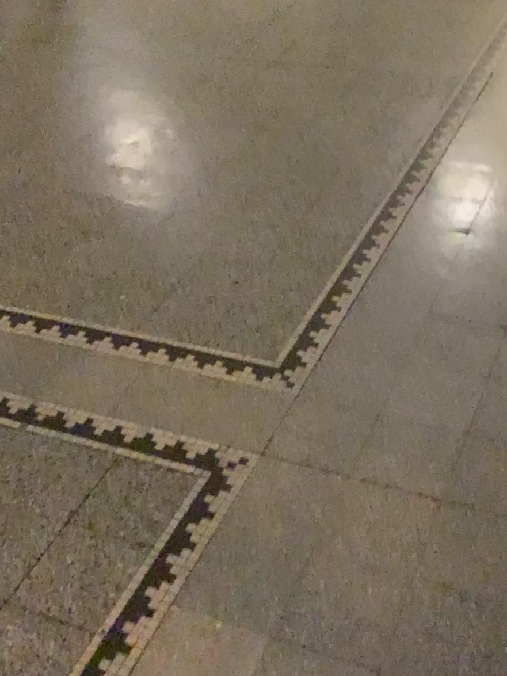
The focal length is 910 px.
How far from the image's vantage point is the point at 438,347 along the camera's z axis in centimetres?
221

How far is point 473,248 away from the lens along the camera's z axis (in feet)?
8.31

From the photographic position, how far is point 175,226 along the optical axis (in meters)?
2.79

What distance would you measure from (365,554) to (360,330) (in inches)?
27.5

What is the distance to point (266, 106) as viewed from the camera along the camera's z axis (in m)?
3.44

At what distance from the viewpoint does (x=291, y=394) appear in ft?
6.96

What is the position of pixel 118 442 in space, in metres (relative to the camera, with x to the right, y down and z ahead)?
(-0.30, 0.23, 2.07)

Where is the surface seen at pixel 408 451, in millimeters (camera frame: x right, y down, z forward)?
(331, 242, 1946)

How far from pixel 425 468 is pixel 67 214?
1542mm

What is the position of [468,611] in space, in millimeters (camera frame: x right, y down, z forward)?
(382, 485, 1616)

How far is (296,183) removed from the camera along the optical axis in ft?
9.63

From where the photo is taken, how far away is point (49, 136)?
341cm

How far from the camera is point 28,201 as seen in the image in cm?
301

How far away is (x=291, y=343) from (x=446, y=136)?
123 centimetres

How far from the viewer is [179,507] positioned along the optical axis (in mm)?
1889

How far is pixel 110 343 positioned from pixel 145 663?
0.94 meters

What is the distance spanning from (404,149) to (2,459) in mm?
1721

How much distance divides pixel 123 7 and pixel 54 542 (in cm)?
347
